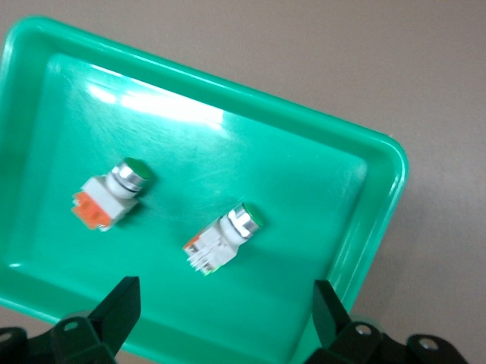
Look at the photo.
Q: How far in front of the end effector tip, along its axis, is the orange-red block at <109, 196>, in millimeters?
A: 79 millimeters.
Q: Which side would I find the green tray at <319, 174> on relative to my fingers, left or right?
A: Right.
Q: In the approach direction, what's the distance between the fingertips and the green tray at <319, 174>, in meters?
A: 0.098 meters.
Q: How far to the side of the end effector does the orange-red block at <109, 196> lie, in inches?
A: 3.9 inches left.
